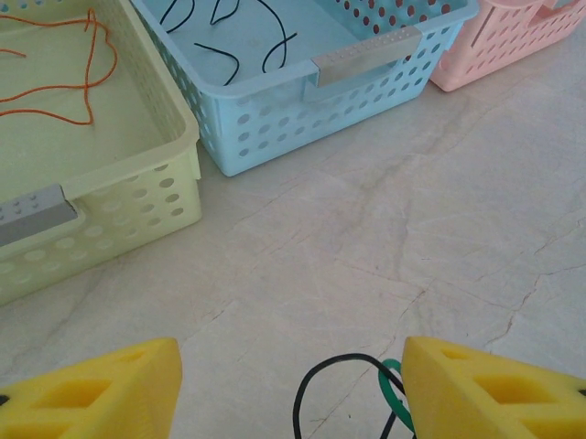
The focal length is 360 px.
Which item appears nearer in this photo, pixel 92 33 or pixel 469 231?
pixel 469 231

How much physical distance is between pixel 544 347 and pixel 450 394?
0.191 m

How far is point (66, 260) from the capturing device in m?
0.197

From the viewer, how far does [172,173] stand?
0.183 meters

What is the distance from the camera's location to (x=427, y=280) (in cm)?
22.8

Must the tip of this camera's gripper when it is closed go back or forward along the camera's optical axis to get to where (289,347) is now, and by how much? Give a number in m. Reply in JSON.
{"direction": "forward", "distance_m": 0.109}

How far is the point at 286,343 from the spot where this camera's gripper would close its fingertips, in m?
0.115

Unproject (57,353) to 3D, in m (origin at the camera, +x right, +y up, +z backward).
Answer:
(-0.125, -0.072, -0.193)

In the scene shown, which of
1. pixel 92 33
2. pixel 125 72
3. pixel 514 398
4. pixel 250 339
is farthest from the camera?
pixel 92 33

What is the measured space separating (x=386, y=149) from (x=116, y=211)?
0.200 metres

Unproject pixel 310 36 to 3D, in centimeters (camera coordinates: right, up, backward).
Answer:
(2.2, 18.0, -34.7)

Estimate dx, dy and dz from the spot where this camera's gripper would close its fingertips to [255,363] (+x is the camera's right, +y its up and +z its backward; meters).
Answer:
(-0.018, -0.043, -0.103)

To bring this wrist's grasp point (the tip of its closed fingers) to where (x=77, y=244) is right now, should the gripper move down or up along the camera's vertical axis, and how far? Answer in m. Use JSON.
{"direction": "up", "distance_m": 0.022}

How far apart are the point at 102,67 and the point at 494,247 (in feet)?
1.123

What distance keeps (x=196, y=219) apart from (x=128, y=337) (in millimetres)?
80

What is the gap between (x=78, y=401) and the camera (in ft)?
0.235

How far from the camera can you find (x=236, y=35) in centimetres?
34.1

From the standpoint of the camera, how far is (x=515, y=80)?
339 millimetres

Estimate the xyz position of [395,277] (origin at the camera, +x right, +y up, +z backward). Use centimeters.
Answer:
(6.8, -3.6, -22.7)

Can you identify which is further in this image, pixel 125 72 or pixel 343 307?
pixel 125 72

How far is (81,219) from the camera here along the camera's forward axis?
0.554 feet

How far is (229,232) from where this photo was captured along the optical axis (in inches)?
9.31

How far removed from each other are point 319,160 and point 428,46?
0.113m

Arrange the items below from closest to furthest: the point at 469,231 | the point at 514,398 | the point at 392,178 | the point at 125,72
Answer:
the point at 514,398
the point at 469,231
the point at 392,178
the point at 125,72

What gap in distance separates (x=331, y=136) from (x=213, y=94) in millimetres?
129

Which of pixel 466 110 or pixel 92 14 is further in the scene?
pixel 92 14

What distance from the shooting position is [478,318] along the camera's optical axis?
0.711 ft
